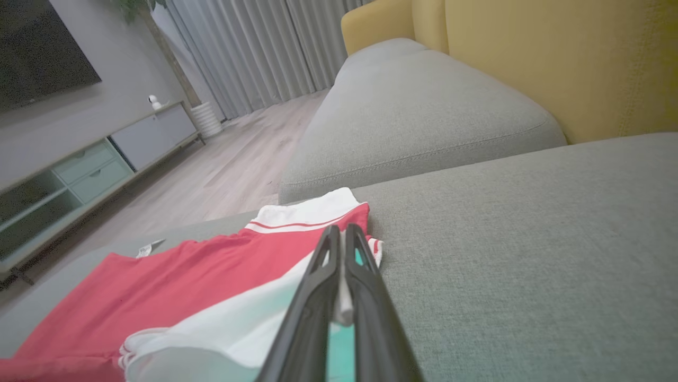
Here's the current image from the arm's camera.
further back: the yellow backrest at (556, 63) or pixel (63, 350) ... yellow backrest at (556, 63)
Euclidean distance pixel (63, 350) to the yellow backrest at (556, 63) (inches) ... 31.5
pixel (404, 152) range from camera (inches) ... 18.5
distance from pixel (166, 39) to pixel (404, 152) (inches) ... 139.3
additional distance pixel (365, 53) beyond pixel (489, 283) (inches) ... 65.6
